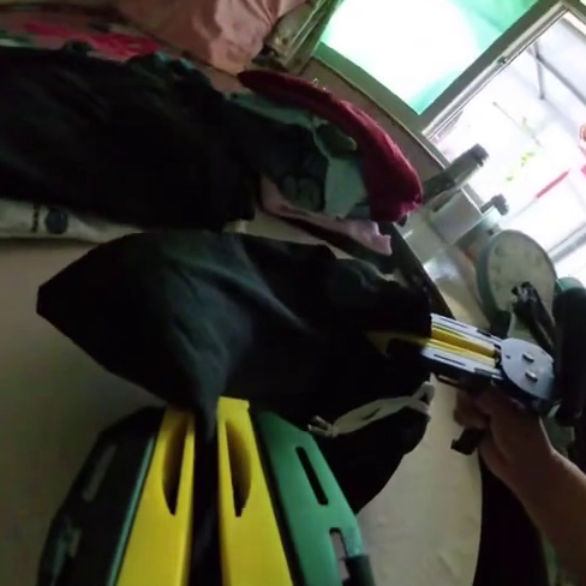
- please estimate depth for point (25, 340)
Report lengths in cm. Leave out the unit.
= 29.3
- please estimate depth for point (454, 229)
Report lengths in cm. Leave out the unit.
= 152.2
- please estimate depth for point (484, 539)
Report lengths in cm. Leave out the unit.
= 59.7
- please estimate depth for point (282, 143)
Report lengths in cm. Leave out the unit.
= 69.9
